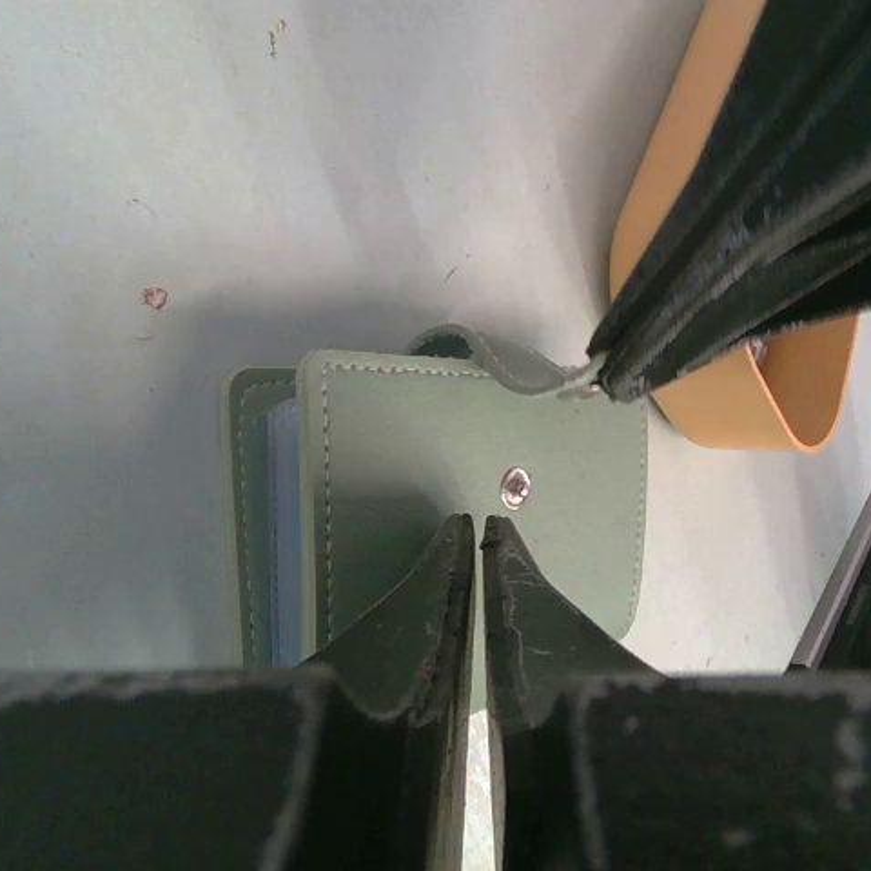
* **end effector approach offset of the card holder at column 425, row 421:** 1.0 centimeters.
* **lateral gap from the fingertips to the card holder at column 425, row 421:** Left by 0.9 centimeters.
